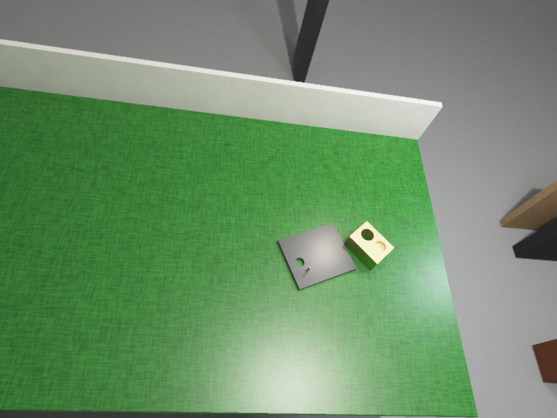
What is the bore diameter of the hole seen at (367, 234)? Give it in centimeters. roughly 4.1 cm
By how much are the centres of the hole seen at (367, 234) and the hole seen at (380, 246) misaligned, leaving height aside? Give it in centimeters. roughly 4.9 cm
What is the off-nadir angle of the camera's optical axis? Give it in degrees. roughly 31 deg
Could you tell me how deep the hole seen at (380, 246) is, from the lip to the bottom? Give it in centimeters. roughly 1.1 cm
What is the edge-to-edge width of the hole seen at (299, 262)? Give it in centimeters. roughly 2.7 cm
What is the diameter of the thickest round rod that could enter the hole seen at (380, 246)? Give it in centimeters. roughly 3.4 cm
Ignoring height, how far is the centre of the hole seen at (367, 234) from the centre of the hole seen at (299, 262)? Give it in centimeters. roughly 21.2 cm
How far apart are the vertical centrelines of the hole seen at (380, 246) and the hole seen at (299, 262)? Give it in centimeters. roughly 23.7 cm
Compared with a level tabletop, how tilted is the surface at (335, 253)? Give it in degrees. roughly 0 deg
